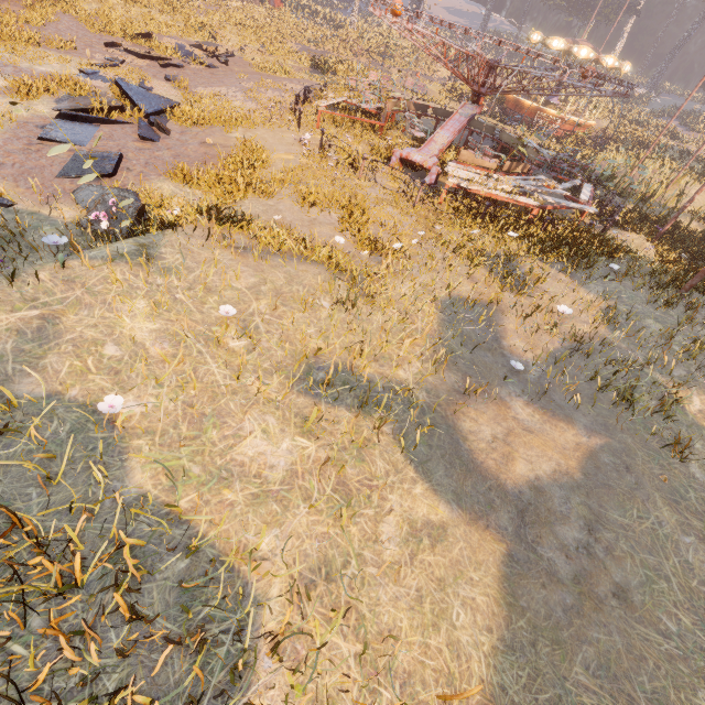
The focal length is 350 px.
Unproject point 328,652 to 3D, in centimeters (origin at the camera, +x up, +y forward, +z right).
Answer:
(-227, 267, -18)

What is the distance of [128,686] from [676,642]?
473 cm

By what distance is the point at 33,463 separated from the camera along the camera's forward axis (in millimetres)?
2996

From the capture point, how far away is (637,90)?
50.0 metres

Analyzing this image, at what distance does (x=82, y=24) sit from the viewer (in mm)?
17578

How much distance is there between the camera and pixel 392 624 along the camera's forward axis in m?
2.91

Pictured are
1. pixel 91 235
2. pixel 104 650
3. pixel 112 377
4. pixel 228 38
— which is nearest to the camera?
pixel 104 650

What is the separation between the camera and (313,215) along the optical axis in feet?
28.2

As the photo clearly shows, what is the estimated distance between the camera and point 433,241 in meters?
9.28

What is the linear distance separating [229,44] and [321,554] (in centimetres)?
3008

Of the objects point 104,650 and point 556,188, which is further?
point 556,188

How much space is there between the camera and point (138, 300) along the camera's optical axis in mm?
4586

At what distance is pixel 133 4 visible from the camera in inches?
913

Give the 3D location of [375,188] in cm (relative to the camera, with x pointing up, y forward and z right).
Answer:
(504, 1087, 70)

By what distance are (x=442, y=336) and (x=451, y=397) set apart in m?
1.44

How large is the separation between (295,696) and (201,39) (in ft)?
101

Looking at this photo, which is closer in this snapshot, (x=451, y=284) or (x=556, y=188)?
(x=451, y=284)

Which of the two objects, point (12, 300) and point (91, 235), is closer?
point (12, 300)

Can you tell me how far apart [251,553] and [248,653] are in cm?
61

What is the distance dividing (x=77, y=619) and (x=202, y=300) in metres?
3.60

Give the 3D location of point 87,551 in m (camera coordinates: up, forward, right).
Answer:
(-1.52, 2.70, -2.03)

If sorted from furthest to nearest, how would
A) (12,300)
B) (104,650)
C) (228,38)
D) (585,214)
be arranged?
(228,38) > (585,214) > (12,300) > (104,650)

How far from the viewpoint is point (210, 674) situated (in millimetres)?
2422
